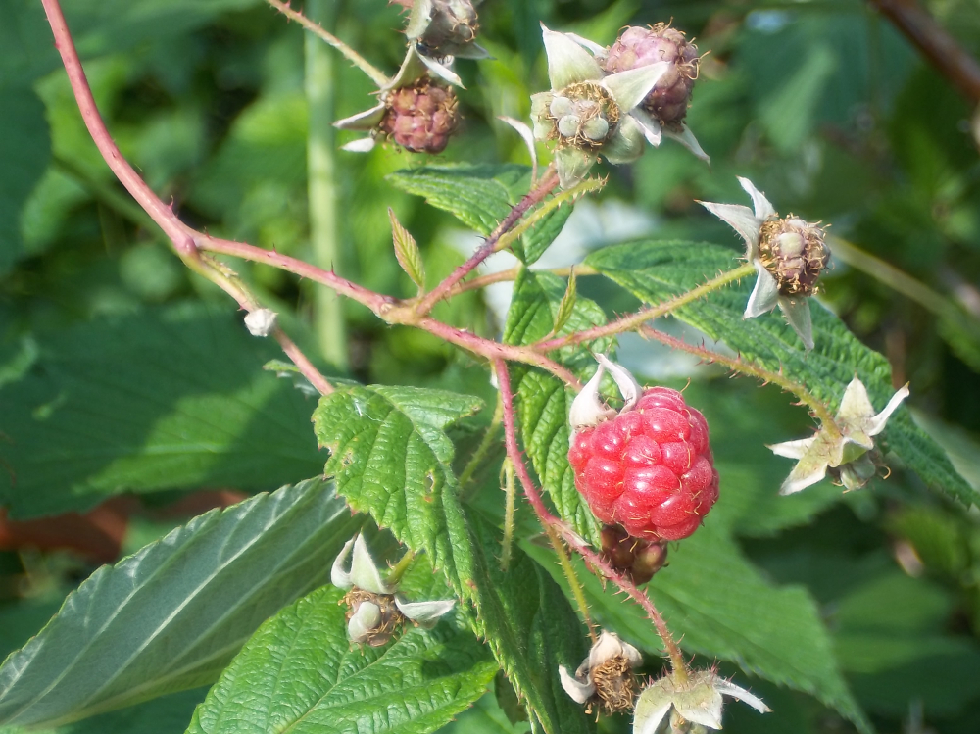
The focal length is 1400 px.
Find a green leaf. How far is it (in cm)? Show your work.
Position in the image: (551, 389)
Edge pixels: (541, 273), (580, 534)
Apparent span = √((580 − 541)² + (534 − 273)²) = 264 px
Real span ≈ 3.0 cm
Depth = focal length × real span ÷ apparent span = 1400 × 3.0 ÷ 264 = 15.9 cm
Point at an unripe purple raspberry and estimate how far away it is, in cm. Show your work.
Position in the image: (654, 53)
Edge pixels: (632, 25), (686, 115)
Apparent span = √((686 − 632)² + (115 − 25)²) = 105 px
Real span ≈ 1.1 cm
Depth = focal length × real span ÷ apparent span = 1400 × 1.1 ÷ 105 = 14.7 cm
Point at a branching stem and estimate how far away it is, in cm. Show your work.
Position in the image: (569, 533)
Edge pixels: (493, 366), (684, 680)
Apparent span = √((684 − 493)² + (680 − 366)²) = 368 px
Real span ≈ 3.9 cm
Depth = focal length × real span ÷ apparent span = 1400 × 3.9 ÷ 368 = 14.8 cm
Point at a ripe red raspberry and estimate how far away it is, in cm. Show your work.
Position in the image: (649, 467)
Edge pixels: (606, 420), (700, 524)
Apparent span = √((700 − 606)² + (524 − 420)²) = 140 px
Real span ≈ 1.4 cm
Depth = focal length × real span ÷ apparent span = 1400 × 1.4 ÷ 140 = 14.0 cm
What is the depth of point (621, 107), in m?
0.150
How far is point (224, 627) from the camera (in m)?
0.156
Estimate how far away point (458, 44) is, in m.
0.166
